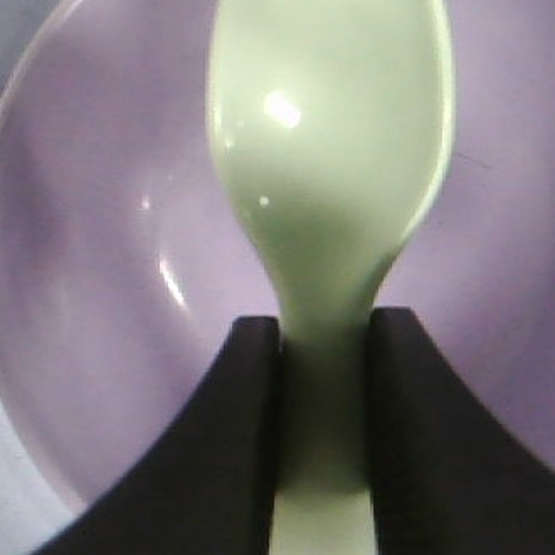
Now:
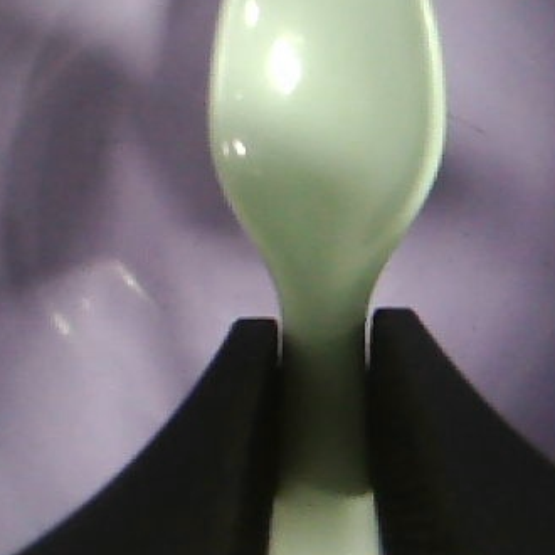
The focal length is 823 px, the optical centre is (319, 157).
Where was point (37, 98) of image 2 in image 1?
[118, 123]
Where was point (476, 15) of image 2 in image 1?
[485, 53]
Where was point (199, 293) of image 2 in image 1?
[249, 289]
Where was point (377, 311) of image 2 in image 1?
on the gripper
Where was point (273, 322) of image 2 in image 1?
on the gripper
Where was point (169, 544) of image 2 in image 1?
on the gripper
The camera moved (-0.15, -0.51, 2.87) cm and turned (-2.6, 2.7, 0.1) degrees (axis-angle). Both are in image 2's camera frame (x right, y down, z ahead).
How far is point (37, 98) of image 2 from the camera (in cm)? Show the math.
Match in image 1: (118, 123)
Lens distortion: small
With the camera's turn undone = (118, 123) rotated by (2.6, -2.7, -0.1) degrees = (76, 85)
Shift in x = 76 - 37 = 39 px
Pixels from centre = 76 - 319 = -243 px
Depth = (focal length * move right - pixels from centre * move ahead) / shift = (823 * (-0.15) - (-243) * 2.87) / 39 = (-123.45 - (-697.41)) / 39 = 573.96 / 39 = 14.7 cm
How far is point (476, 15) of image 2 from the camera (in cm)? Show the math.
Match in image 1: (485, 53)
Lens distortion: small
With the camera's turn undone = (485, 53) rotated by (2.6, -2.7, -0.1) degrees = (446, 16)
Shift in x = 446 - 476 = -30 px
Pixels from centre = 446 - 319 = 127 px
Depth = (focal length * move right - pixels from centre * move ahead) / shift = (823 * (-0.15) - 127 * 2.87) / (-30) = (-123.45 - 364.49) / (-30) = -487.94 / (-30) = 16.3 cm
